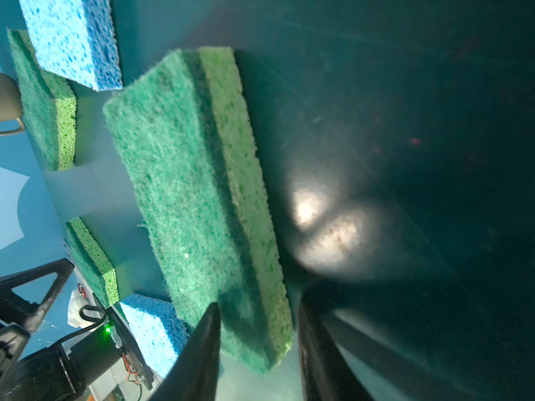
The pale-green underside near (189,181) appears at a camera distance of 3.1in.
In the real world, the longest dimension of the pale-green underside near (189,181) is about 4.3in.
